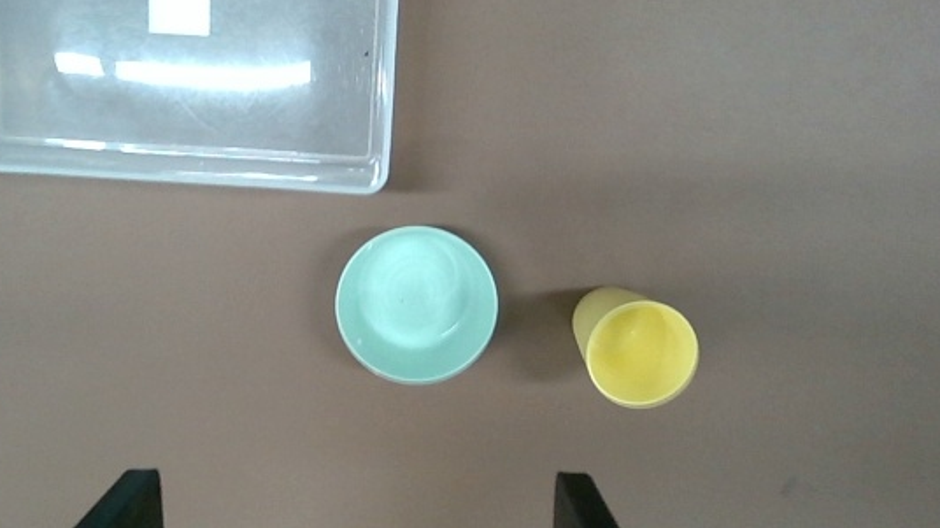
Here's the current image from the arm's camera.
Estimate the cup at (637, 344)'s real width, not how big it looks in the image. 0.088 m.
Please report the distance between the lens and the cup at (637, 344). 0.510 m.
